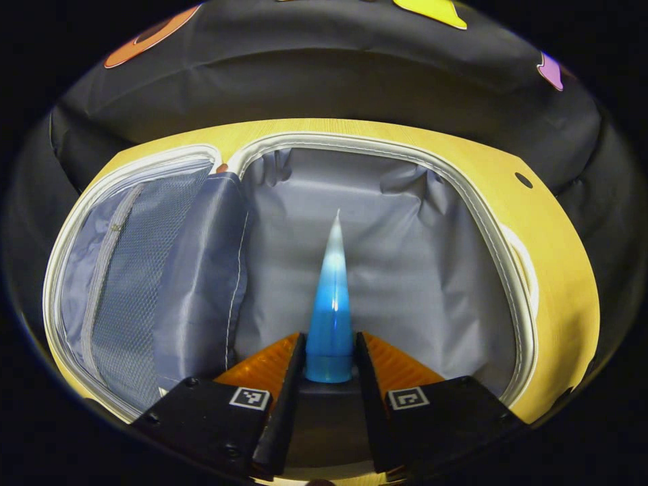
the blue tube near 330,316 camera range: 5.0 in
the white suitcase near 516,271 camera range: 4.1 in
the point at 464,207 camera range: 6.2 in
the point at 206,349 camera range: 3.4 in
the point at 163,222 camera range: 5.9 in
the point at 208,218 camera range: 4.6 in
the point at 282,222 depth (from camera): 7.5 in
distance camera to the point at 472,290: 5.4 in
